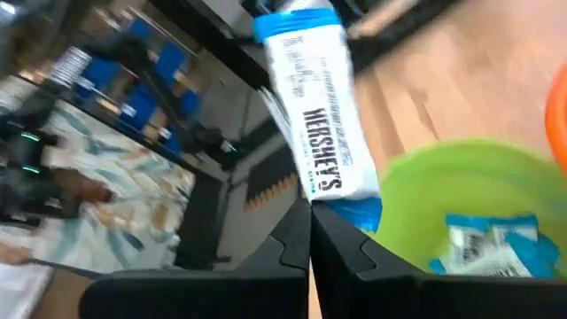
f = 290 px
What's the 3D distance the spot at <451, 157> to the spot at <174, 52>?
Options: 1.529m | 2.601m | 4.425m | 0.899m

4.425m

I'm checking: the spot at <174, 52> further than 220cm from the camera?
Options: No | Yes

Yes

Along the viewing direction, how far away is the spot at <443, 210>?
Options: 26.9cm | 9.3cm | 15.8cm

26.9cm

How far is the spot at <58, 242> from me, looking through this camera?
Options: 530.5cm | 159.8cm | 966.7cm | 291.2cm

159.8cm

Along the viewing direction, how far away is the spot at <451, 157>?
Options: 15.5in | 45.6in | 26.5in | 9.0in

9.0in

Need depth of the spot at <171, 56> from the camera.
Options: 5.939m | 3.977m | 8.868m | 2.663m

3.977m

